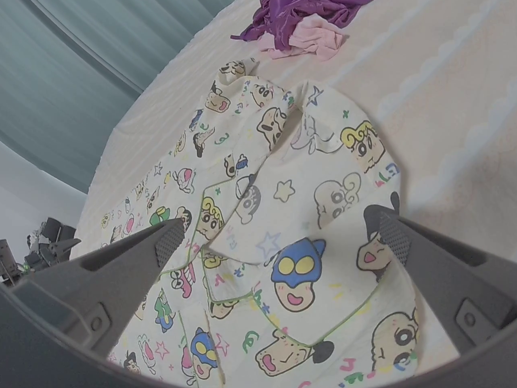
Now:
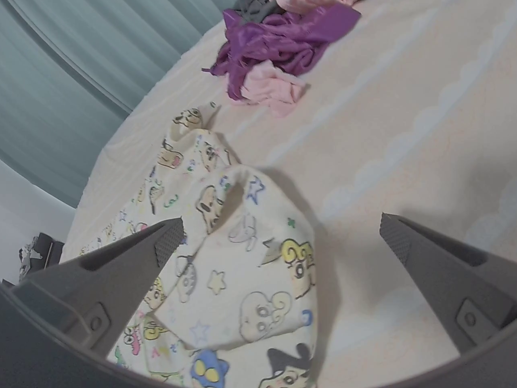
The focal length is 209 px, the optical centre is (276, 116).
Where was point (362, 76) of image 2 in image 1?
[393, 25]
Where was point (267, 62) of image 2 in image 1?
[315, 14]
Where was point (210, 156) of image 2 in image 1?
[265, 94]
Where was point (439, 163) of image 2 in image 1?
[460, 71]
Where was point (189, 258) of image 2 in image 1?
[251, 178]
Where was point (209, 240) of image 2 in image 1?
[270, 158]
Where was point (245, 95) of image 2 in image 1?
[292, 43]
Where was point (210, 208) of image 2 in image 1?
[272, 127]
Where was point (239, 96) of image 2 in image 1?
[287, 45]
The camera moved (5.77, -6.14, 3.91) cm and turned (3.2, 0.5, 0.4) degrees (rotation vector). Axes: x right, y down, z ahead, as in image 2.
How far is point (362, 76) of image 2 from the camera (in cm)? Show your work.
Match in image 1: (393, 25)
Lens distortion: too large to triangulate
Depth ≈ 19.6 cm
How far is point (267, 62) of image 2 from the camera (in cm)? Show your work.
Match in image 1: (315, 14)
Lens distortion: too large to triangulate
Depth ≈ 23.1 cm
